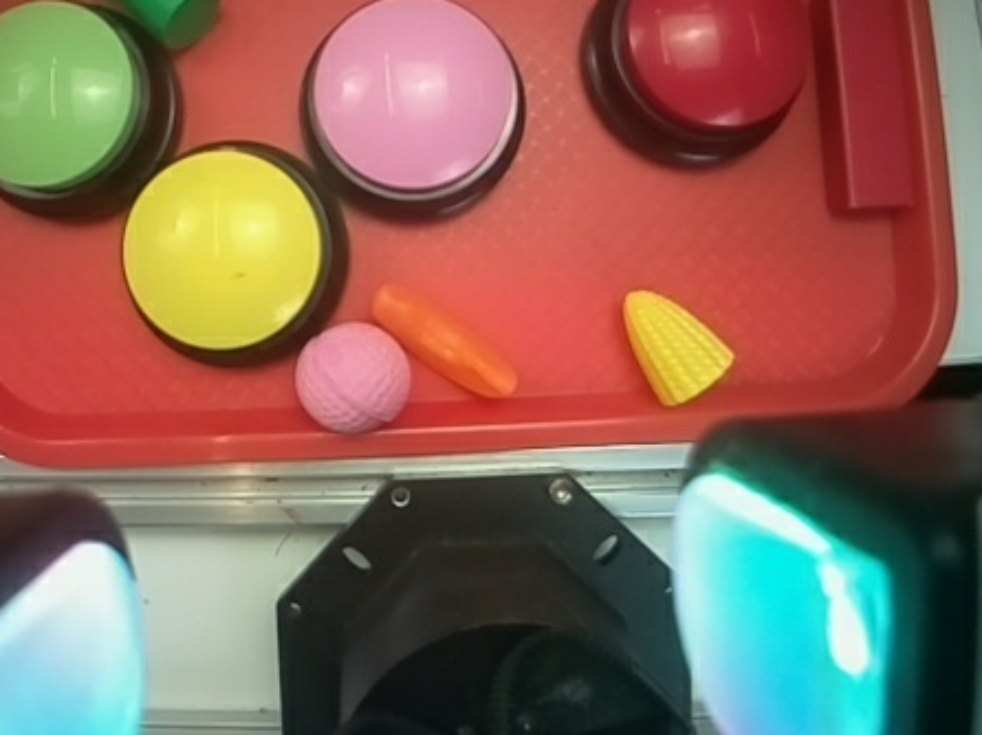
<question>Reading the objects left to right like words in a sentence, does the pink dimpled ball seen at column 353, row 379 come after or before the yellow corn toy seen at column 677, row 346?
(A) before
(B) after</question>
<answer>(A)</answer>
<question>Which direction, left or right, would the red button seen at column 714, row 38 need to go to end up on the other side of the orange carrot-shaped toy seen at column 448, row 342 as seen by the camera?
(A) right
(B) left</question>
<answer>(B)</answer>
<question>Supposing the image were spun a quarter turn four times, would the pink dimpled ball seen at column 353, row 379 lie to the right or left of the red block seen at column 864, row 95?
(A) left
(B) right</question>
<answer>(A)</answer>
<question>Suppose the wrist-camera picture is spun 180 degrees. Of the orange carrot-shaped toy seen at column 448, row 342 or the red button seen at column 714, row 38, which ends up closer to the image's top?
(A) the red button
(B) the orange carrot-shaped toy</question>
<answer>(B)</answer>
